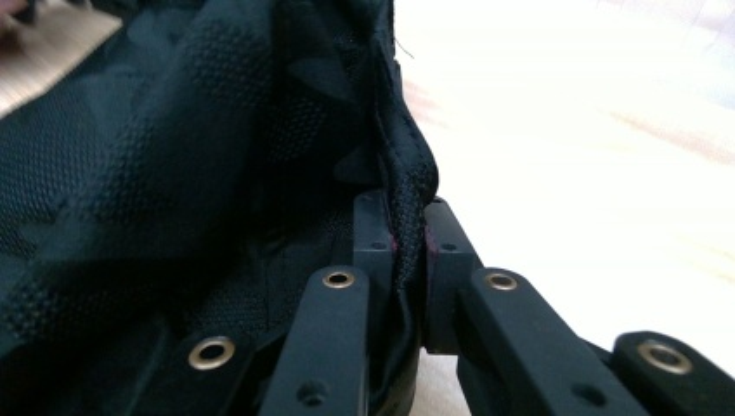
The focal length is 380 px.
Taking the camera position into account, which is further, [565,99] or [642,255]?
[565,99]

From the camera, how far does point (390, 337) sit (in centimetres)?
8.1

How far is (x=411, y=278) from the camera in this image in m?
0.082

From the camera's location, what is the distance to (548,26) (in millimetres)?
228

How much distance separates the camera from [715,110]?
180mm

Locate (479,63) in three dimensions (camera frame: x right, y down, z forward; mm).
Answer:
(63, -81, 211)

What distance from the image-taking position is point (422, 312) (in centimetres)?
8.3

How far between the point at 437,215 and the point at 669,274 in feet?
0.343

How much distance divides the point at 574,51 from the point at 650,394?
213 mm

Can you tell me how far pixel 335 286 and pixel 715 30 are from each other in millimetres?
275

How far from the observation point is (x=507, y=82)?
0.201 meters

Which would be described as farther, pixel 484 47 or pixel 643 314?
pixel 484 47

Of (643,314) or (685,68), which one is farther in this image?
(685,68)

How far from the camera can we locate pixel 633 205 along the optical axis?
0.503 feet

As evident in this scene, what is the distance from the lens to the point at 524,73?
20.4cm

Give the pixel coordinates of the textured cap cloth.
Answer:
(172, 148)

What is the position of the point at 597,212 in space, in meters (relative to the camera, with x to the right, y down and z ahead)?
(0.094, 0.002, 0.153)

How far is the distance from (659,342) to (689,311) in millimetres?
97
